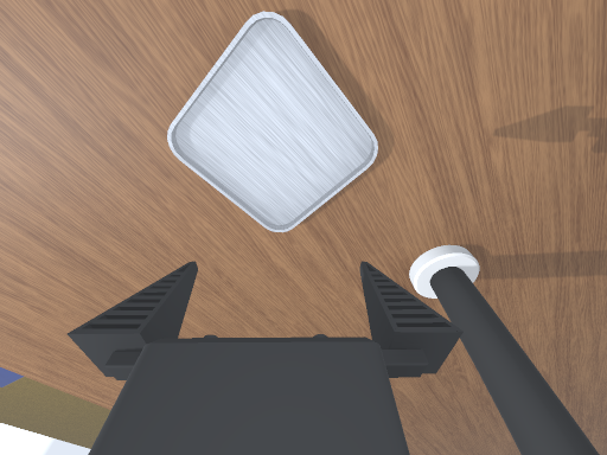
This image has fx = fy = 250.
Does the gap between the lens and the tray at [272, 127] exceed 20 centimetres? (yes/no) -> yes
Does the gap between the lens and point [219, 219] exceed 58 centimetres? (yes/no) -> no
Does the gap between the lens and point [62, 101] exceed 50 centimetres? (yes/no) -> no
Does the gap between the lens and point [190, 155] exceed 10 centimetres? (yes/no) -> yes
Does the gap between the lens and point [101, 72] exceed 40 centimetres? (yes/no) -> no
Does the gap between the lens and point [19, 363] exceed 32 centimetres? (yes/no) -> yes
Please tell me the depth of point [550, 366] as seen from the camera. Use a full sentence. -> Along the camera's viewing axis, point [550, 366] is 54.5 centimetres out.
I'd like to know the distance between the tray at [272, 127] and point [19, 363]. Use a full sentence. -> Between the tray at [272, 127] and point [19, 363], the distance is 67.4 centimetres.
